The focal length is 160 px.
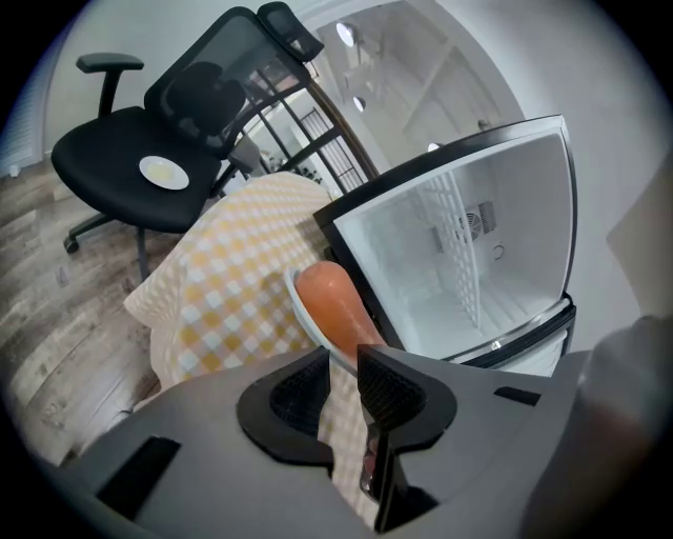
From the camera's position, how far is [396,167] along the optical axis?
16.2cm

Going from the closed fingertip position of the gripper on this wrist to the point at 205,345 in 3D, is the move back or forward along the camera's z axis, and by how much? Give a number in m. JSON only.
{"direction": "back", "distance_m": 0.031}

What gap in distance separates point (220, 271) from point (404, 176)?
8.28 inches

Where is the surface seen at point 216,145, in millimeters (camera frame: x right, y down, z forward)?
(-506, -497, 458)

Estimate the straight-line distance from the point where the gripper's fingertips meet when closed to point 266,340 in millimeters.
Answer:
70

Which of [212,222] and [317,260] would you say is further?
[317,260]

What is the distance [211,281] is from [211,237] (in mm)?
41

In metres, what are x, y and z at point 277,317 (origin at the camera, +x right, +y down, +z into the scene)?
(-0.058, 0.047, 0.139)

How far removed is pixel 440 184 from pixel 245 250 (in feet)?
0.997

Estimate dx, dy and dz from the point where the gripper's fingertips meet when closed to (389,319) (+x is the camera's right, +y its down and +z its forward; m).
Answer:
(0.080, 0.040, 0.159)

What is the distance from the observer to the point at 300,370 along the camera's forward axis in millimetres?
74

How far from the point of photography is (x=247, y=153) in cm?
35.6

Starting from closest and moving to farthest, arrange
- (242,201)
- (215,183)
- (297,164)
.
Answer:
(242,201) < (215,183) < (297,164)

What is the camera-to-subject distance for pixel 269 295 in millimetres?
143

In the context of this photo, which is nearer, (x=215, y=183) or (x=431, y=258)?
(x=431, y=258)

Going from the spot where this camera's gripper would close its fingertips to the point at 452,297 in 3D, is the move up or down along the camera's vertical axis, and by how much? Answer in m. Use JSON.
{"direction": "down", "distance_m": 0.037}

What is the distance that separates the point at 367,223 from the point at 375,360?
1.162ft

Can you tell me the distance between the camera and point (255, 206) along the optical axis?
0.174 meters

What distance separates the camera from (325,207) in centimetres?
19.8

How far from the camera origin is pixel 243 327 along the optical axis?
107mm

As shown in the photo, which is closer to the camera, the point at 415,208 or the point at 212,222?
the point at 212,222

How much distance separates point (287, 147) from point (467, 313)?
126.4 cm

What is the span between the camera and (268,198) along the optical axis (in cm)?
20.5

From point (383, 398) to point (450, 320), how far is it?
15.62 inches

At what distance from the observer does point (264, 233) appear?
6.76 inches

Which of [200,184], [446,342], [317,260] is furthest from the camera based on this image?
[200,184]

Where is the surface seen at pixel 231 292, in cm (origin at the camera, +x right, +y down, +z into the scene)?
(-8.6, 2.0, 11.2)
